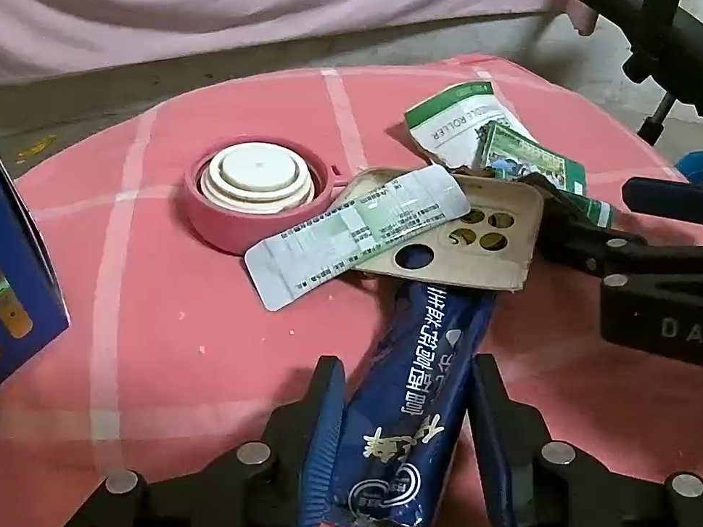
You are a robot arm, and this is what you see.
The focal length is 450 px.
<question>Measuring in pixels up from the bottom edge of the photo, is the dark blue wrapper at a greater height than the white lid?</question>
<answer>No</answer>
<question>Making a two-panel strip of the dark blue wrapper and the white lid arranged as they are in the photo, which panel goes on the left, the white lid or the dark blue wrapper?</question>
<answer>The white lid</answer>
<question>If x increases rightward in the image, is the image x of the white lid minus the image x of the dark blue wrapper positive or negative?</question>
<answer>Negative</answer>
